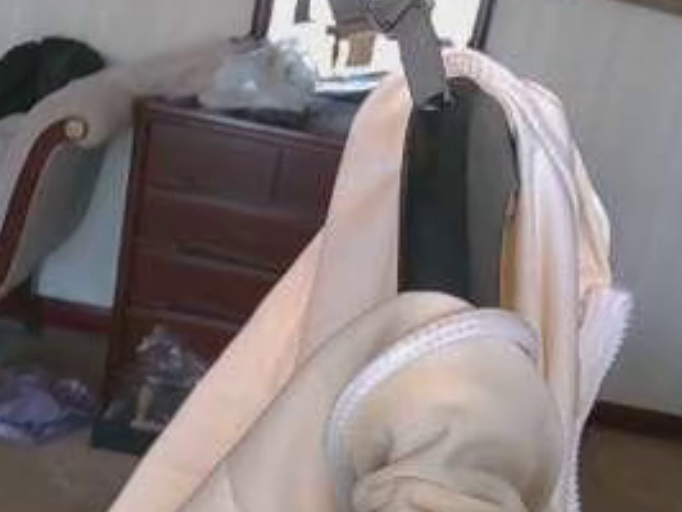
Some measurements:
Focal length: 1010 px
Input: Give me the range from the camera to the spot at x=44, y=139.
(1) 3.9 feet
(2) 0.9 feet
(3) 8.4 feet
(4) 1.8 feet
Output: 3
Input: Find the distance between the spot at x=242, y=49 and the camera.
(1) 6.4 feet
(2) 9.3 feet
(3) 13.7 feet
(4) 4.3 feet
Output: 2
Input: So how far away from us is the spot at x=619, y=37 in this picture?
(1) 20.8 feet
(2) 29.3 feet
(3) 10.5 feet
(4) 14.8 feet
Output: 3
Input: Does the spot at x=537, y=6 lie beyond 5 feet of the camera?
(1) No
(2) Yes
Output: 2
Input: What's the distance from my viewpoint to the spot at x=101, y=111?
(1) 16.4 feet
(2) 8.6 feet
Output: 2
